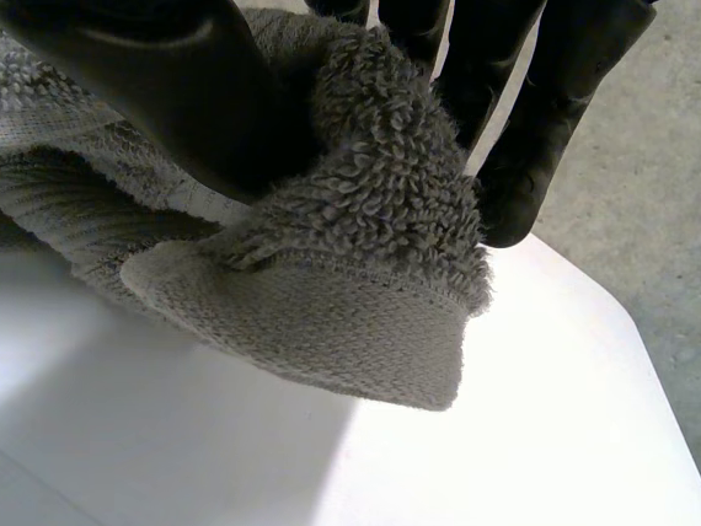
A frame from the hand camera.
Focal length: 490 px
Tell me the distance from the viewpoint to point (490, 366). 0.335 metres
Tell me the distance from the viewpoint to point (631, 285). 0.610 metres
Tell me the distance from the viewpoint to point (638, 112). 0.527 metres
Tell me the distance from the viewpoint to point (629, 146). 0.544 metres
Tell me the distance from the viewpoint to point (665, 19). 0.485 metres
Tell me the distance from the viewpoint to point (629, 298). 0.617 metres
